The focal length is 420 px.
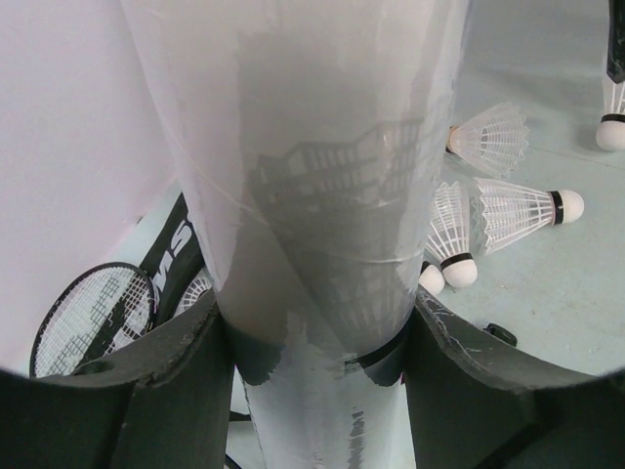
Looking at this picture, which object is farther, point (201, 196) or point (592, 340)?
point (592, 340)

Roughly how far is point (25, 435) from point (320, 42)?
2.22 inches

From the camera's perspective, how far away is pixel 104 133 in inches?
23.98

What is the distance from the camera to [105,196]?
2.115 feet

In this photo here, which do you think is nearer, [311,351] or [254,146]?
[254,146]

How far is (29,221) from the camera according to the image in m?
0.599

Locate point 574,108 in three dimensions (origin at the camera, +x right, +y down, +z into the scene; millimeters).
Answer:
(234, -112, 361)

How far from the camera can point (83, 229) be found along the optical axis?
64.4 cm

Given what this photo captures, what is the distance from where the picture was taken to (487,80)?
1.408ft

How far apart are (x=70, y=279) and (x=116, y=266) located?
0.111m

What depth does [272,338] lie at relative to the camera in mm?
97

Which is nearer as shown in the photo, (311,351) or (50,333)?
(311,351)

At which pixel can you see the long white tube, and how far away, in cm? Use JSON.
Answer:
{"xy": [306, 147], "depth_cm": 6.5}

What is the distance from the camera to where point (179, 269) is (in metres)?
0.507

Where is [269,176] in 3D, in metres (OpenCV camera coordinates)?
(-0.007, -0.009, 0.069)

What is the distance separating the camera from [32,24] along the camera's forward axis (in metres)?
0.518

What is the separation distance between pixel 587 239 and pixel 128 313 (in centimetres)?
51.1

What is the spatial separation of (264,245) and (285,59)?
3.4 centimetres
